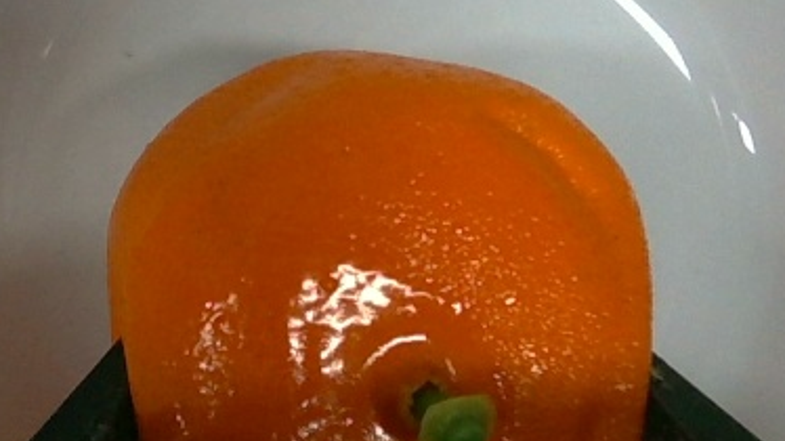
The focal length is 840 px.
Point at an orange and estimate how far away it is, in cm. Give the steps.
Pixel: (359, 238)
Endpoints: (129, 357), (649, 357)
Size in the image = 649 − 129 = 520 px
True size ≈ 5.3 cm
Depth = focal length × true size ÷ size in the image = 840 × 5.3 ÷ 520 = 8.6 cm
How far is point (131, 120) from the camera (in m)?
0.136
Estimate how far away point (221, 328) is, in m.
0.080
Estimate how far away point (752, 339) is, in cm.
15.1
